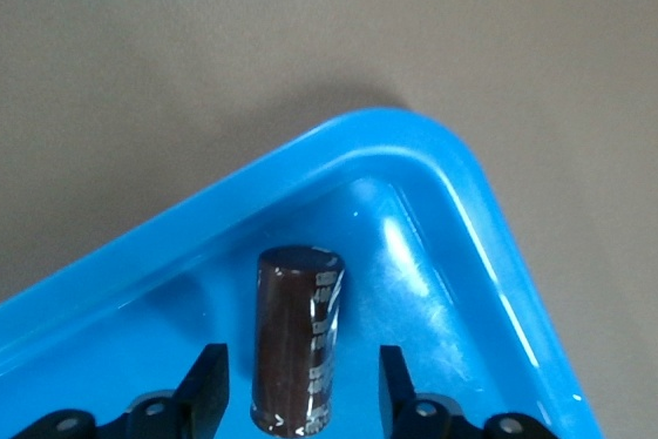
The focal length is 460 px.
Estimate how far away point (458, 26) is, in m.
0.16
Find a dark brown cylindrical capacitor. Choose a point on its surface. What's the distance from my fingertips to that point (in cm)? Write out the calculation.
Where the fingertips would meet: at (302, 383), depth ≈ 16.4 cm
Dark brown cylindrical capacitor: at (299, 276), depth ≈ 14.0 cm
Ahead = object depth - fingertip depth = 14.0 - 16.4 = -2.4 cm
Right of the fingertips ≈ 0.1 cm
Down from the fingertips ≈ -4.2 cm
Distance = √(ahead² + right² + down²) = √((-2.4)² + 0.1² + (-4.2)²) = 4.8 cm
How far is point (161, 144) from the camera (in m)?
0.16
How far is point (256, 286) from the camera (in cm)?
15.2
